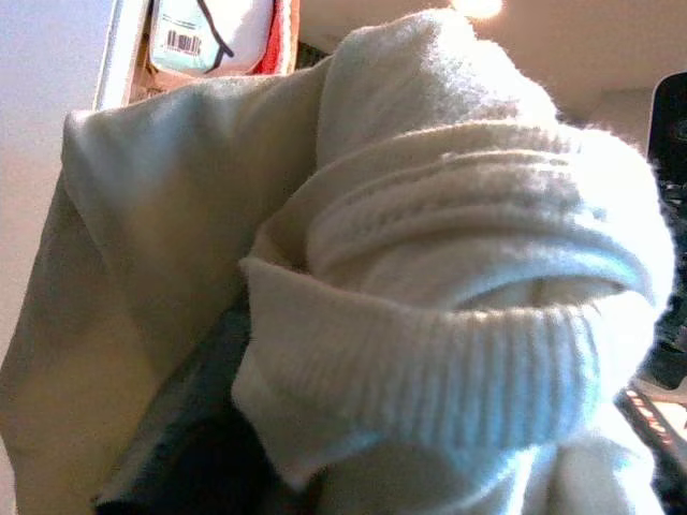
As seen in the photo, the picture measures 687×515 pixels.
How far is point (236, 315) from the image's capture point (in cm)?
7.5

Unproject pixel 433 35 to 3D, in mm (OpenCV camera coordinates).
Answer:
(13, -35, 68)

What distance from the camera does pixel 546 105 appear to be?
0.212ft

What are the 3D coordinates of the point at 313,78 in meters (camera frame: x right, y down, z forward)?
(-0.006, -0.033, 0.081)

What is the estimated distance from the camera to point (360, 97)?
0.228 feet

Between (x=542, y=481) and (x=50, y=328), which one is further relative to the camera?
(x=50, y=328)

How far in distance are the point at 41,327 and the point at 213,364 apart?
0.054 metres

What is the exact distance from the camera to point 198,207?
3.38 inches

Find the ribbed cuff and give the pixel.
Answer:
[462,365]

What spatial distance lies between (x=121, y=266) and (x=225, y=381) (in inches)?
1.52

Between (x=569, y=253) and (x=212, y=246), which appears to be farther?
(x=212, y=246)

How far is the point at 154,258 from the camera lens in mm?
84

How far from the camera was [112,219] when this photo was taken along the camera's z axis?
83 millimetres

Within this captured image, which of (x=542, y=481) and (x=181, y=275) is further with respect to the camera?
(x=181, y=275)

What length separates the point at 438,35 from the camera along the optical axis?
68 millimetres

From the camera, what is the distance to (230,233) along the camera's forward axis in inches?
3.31

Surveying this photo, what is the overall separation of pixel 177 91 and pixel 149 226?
2.8 cm
